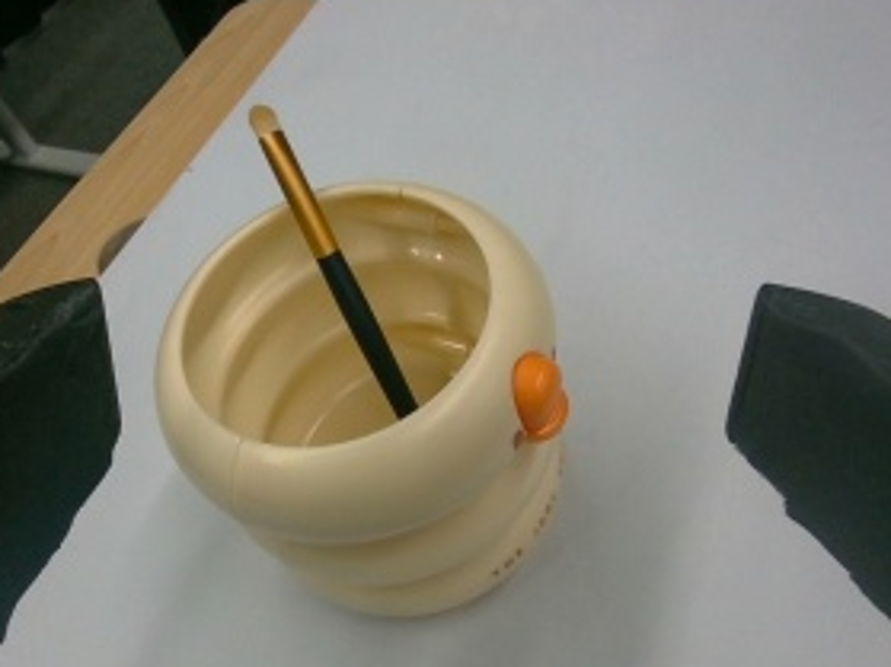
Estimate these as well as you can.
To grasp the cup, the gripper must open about 90 mm.
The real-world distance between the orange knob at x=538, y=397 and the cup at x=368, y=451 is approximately 39 mm.
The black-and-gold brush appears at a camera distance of 190 mm.
